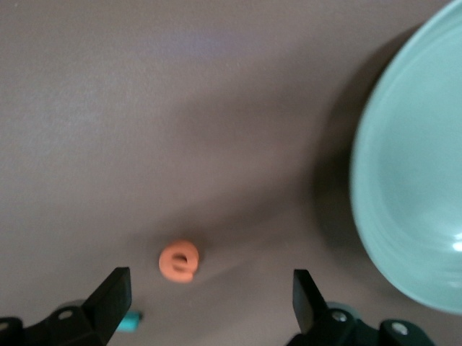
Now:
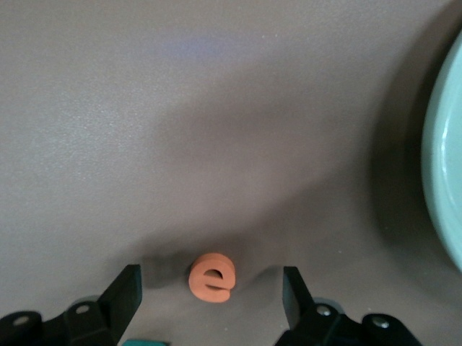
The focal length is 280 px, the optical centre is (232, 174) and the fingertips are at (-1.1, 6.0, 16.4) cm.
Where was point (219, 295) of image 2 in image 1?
[183, 277]
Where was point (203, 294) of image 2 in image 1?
[171, 275]
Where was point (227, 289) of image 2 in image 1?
[191, 272]
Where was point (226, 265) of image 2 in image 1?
[191, 252]
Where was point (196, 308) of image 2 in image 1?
[164, 285]
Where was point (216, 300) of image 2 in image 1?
[181, 281]
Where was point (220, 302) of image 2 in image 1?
[184, 282]
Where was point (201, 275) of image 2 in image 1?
[169, 259]
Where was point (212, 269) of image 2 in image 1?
[179, 255]
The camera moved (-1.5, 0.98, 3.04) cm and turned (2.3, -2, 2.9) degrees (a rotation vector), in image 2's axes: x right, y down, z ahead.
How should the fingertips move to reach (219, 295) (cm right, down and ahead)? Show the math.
In image 1: (183, 277)
Lens distortion: small
Without the rotation = (183, 277) rotated by (-2.3, 2, -2.9) degrees = (198, 292)
Shift in x = 198 − 219 = -21 px
Pixels from centre = 198 − 232 = -34 px
Depth = (focal length × move right − pixels from centre × move ahead) ÷ shift = (280 × (-1.5) − (-34) × 3.04) ÷ (-21) = (-420 − (-103.36)) ÷ (-21) = -316.64 ÷ (-21) = 15.1 cm
Right of the camera = (x − centre x) × depth ÷ focal length = (219 − 232) × 15.1 ÷ 280 = -0.7 cm
Down from the camera = (y − centre y) × depth ÷ focal length = (295 − 174) × 15.1 ÷ 280 = 6.5 cm
Offset = (right, down, depth) − fingertips = (-0.7, 6.5, 15.1) − (-1.1, 6.0, 16.4) = (0.4, 0.5, -1.3) cm
Between the fingers? yes
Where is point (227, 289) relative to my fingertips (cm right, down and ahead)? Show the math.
In image 1: (191, 272)
Lens distortion: small
Without the rotation = (191, 272) rotated by (-2.3, 2, -2.9) degrees = (206, 286)
Shift in x = 206 − 227 = -21 px
Pixels from centre = 206 − 232 = -26 px
Depth = (focal length × move right − pixels from centre × move ahead) ÷ shift = (280 × (-1.5) − (-26) × 3.04) ÷ (-21) = (-420 − (-79.04)) ÷ (-21) = -340.96 ÷ (-21) = 16.2 cm
Right of the camera = (x − centre x) × depth ÷ focal length = (227 − 232) × 16.2 ÷ 280 = -0.3 cm
Down from the camera = (y − centre y) × depth ÷ focal length = (289 − 174) × 16.2 ÷ 280 = 6.7 cm
Offset = (right, down, depth) − fingertips = (-0.3, 6.7, 16.2) − (-1.1, 6.0, 16.4) = (0.8, 0.7, -0.2) cm
Between the fingers? yes
